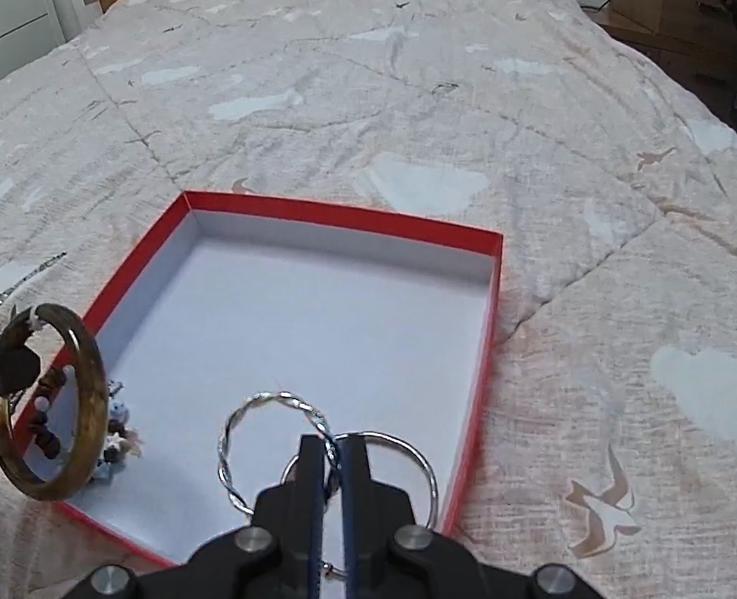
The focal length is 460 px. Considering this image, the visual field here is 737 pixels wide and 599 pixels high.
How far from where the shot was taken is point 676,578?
136 millimetres

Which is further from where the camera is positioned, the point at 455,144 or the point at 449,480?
the point at 455,144

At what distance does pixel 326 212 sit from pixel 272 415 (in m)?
0.120

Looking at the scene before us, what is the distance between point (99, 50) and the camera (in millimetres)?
891

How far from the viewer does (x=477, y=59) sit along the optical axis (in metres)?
0.565

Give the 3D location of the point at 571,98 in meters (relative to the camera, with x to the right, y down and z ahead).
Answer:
(0.229, -0.226, 0.448)

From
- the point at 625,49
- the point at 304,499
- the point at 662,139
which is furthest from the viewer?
the point at 625,49

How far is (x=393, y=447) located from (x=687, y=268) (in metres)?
0.233

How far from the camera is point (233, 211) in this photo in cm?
28.5

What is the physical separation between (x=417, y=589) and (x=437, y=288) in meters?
0.208

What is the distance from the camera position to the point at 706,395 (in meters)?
0.195

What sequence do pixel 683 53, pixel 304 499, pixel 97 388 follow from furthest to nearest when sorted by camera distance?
1. pixel 683 53
2. pixel 97 388
3. pixel 304 499

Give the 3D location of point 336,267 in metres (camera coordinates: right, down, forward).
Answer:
(-0.019, -0.020, 0.281)

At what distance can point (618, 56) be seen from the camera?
528 mm

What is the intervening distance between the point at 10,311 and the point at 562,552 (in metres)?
0.390

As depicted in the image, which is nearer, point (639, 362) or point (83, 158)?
point (639, 362)

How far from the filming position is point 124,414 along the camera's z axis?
21.5 cm

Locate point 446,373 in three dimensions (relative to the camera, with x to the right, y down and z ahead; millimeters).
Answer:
(39, 37, 229)

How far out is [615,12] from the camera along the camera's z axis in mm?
1333

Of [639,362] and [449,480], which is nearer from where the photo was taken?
[449,480]

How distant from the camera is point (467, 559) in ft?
0.231

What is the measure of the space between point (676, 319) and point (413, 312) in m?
0.162

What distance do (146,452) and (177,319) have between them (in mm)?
87
